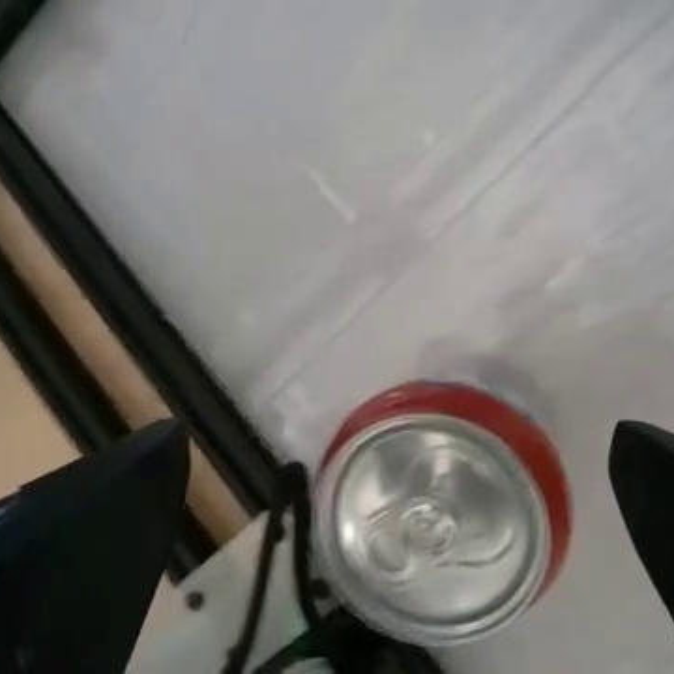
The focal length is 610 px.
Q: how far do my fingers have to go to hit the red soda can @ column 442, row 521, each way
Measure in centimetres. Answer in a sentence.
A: In the tool frame, the red soda can @ column 442, row 521 is offset from the fingertips by 1.8 centimeters to the right, 3.4 centimeters down and 2.5 centimeters forward.
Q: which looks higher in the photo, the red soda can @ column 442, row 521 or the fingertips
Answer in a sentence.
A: The fingertips are higher in the photo.
